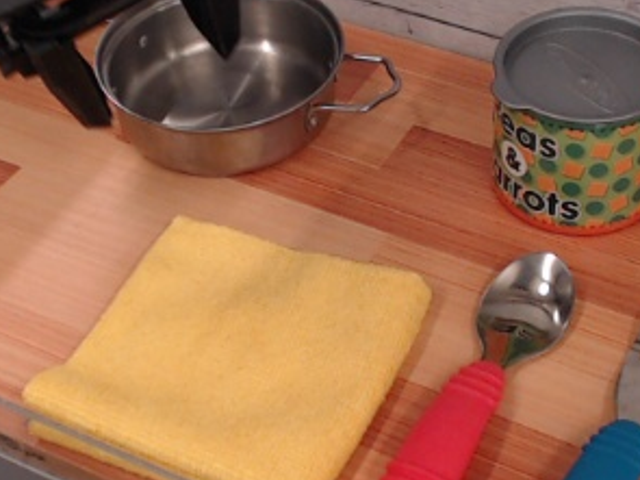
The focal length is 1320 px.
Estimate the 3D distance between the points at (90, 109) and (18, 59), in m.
0.033
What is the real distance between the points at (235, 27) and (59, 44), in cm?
7.1
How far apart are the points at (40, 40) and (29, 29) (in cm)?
0.6
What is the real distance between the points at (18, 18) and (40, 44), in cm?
1.2
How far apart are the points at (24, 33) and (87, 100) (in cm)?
3.6
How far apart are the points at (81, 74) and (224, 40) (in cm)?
5.8
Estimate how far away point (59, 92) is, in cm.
46.1
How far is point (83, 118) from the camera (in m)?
0.477
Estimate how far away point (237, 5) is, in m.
0.483
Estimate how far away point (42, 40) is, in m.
0.444
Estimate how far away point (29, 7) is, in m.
0.448
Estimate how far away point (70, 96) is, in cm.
46.6
